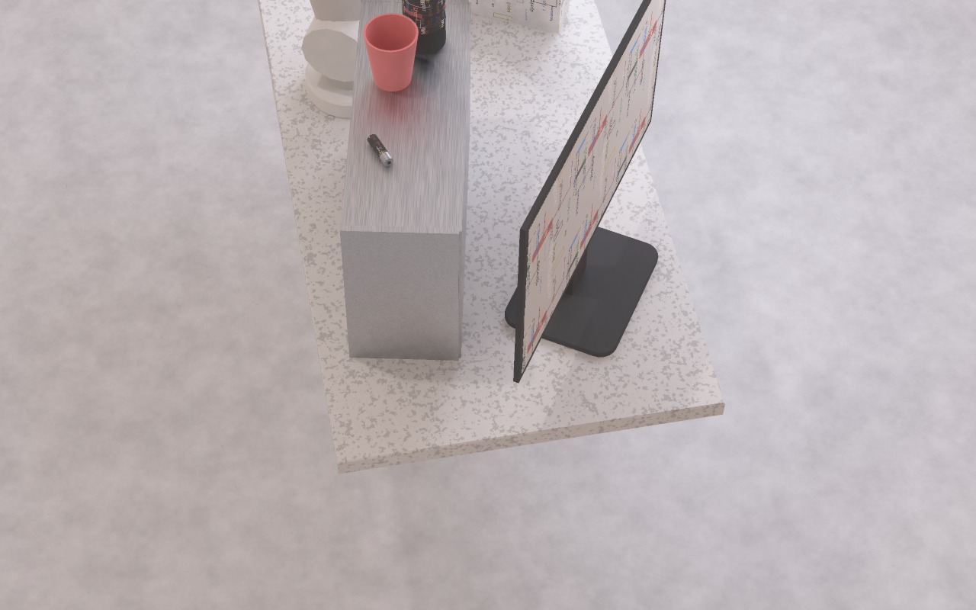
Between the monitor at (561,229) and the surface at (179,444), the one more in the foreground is the monitor at (561,229).
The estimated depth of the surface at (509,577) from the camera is 3.2 metres.
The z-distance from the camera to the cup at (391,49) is 2.6 metres.
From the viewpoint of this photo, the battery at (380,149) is 2.5 metres away.
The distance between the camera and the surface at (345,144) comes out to 2.9 metres.
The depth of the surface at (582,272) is 2.7 metres.
